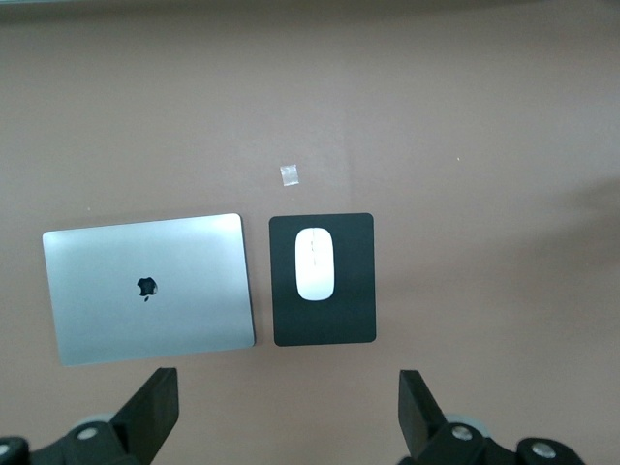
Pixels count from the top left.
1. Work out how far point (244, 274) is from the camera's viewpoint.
58.0 cm
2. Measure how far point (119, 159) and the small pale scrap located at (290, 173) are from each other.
26.3 cm
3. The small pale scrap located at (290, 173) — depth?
58.3 cm
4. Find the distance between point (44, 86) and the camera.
56.5 cm
